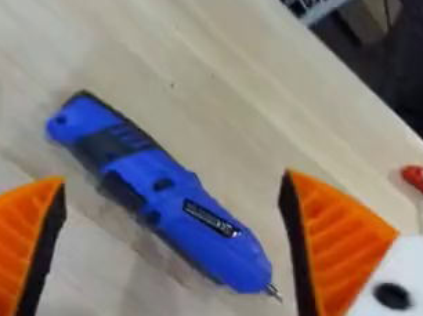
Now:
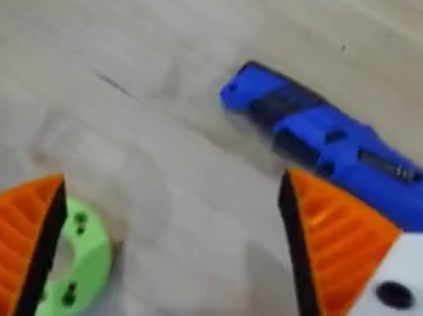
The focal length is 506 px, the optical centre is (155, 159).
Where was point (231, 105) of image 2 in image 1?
[57, 138]
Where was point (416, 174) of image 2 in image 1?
[234, 226]
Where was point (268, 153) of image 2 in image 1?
[94, 195]
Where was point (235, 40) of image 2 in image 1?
[66, 62]
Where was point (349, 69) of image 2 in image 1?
[176, 109]
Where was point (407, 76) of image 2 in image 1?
[225, 122]
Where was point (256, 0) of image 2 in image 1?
[91, 21]
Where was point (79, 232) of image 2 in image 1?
out of view
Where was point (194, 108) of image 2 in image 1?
[14, 135]
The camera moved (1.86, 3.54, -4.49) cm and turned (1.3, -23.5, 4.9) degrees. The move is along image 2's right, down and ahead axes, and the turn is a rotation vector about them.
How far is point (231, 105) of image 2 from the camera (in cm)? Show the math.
In image 1: (57, 138)
Lens distortion: small
Without the rotation = (57, 138) rotated by (-1.3, 23.5, -4.9) degrees = (266, 149)
Parallax in y = 149 - 105 = 44 px
Pixels from centre = 149 - 159 = -10 px
Depth = (focal length · move down - pixels from centre · move ahead) / parallax = (506 · 3.54 - (-10) · (-4.49)) / 44 = (1791.24 - 44.9) / 44 = 1746.34 / 44 = 39.7 cm
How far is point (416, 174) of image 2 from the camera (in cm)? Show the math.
In image 1: (234, 226)
Lens distortion: small
Without the rotation = (234, 226) rotated by (-1.3, 23.5, -4.9) degrees = (484, 232)
Parallax in x = 484 - 416 = 68 px
Pixels from centre = 484 - 155 = 329 px
Depth = (focal length · move right - pixels from centre · move ahead) / parallax = (506 · 1.86 - 329 · (-4.49)) / 68 = (941.16 - (-1477.21)) / 68 = 2418.37 / 68 = 35.6 cm
